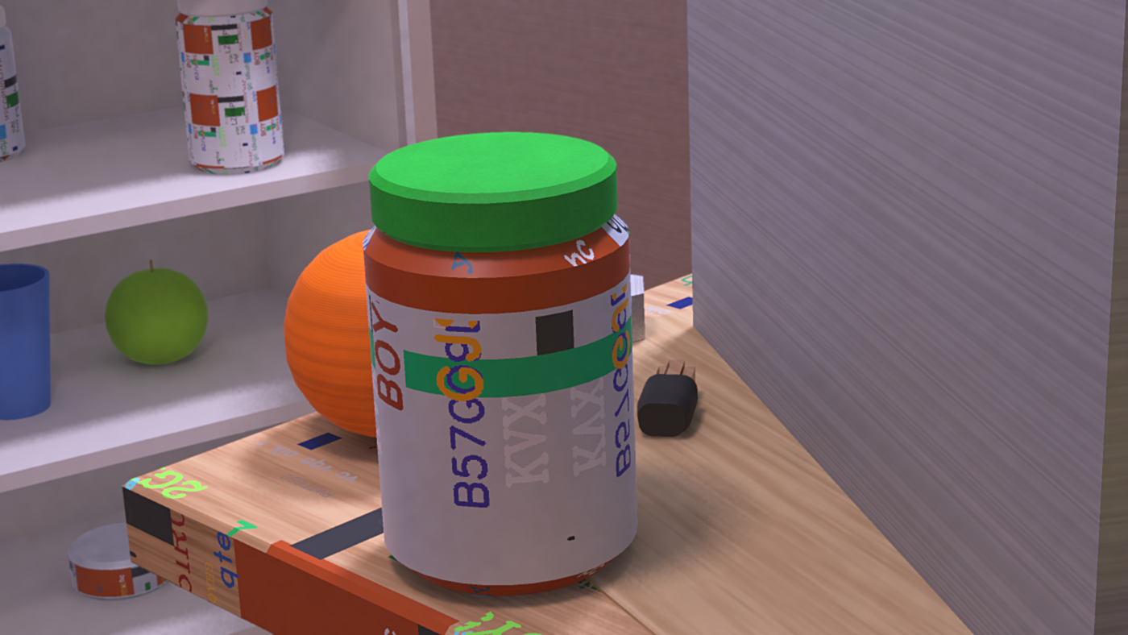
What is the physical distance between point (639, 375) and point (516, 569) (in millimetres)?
167

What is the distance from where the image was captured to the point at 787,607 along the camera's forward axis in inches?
21.06

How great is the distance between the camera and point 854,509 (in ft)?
1.93

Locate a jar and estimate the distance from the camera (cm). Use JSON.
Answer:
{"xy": [502, 360], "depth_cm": 51.9}

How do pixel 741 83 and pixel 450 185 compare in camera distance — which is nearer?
pixel 450 185

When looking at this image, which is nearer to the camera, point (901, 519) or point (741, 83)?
point (901, 519)

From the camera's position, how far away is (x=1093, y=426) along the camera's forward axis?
0.44 m

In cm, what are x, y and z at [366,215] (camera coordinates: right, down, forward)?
(-16.2, -8.3, 171.9)

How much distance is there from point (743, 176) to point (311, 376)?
0.489 ft

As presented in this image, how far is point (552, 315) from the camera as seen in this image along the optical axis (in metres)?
0.52

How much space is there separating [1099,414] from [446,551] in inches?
7.06

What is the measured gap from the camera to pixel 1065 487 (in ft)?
1.50

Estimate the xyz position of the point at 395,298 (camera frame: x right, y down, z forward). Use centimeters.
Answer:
(-4.2, -0.5, 52.5)

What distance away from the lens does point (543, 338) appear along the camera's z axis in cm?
51.9

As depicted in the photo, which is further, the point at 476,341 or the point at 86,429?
the point at 86,429

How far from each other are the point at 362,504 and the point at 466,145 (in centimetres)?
11.7

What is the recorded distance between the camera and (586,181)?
51.9 cm

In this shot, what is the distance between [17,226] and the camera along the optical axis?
4.933ft
